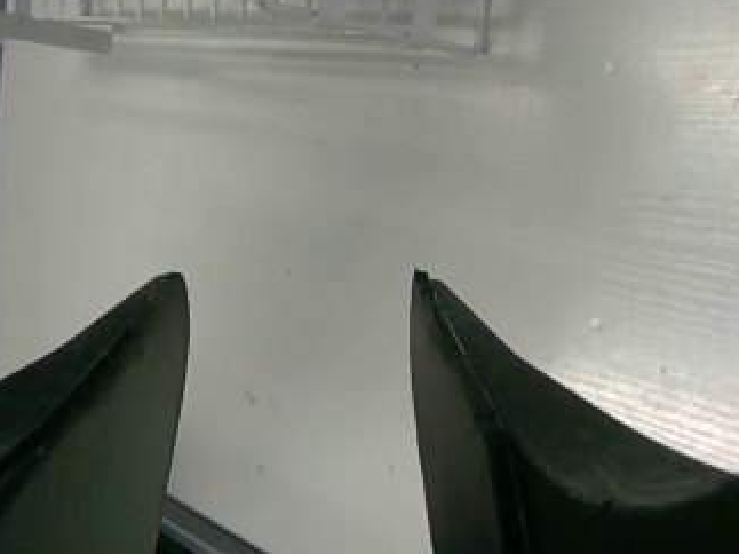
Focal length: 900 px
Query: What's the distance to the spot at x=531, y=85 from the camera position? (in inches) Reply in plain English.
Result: From the lens, the spot at x=531, y=85 is about 15.8 in away.
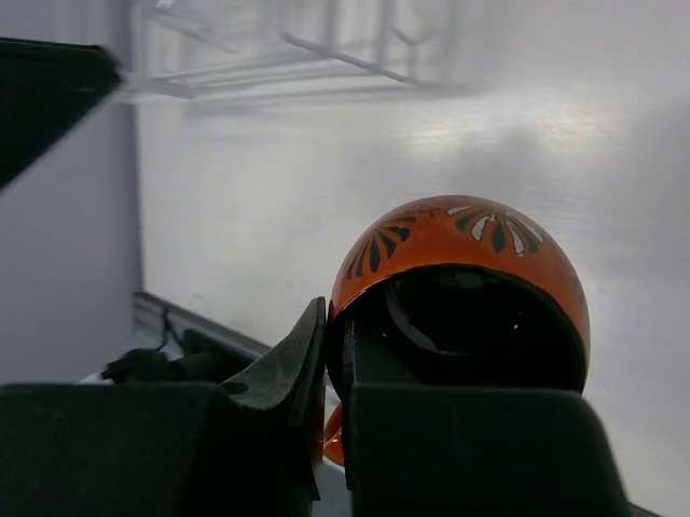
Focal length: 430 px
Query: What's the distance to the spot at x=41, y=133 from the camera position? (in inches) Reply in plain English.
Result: From the lens, the spot at x=41, y=133 is about 6.0 in away.
